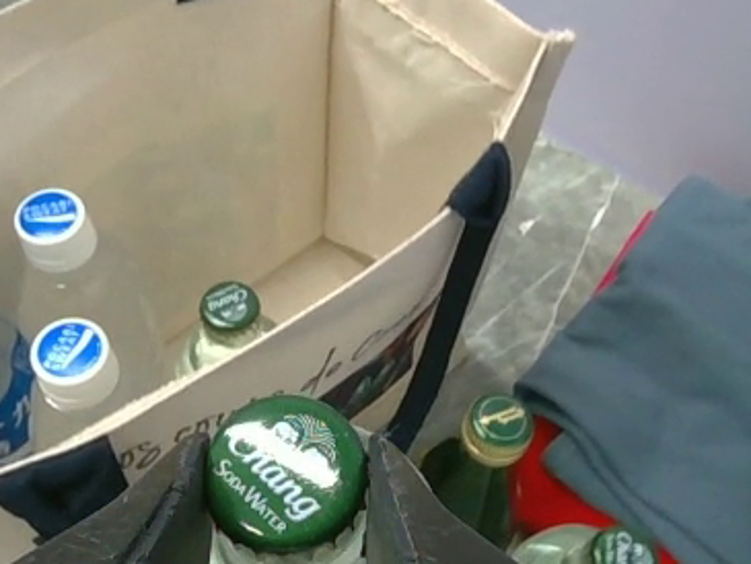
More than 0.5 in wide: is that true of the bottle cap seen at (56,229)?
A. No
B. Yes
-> B
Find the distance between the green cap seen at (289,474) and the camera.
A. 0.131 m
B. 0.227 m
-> A
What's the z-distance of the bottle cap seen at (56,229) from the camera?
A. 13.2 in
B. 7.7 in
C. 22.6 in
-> A
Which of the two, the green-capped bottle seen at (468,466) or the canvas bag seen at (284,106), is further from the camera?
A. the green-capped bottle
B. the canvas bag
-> B
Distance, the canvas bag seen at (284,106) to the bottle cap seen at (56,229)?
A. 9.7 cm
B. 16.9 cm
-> B
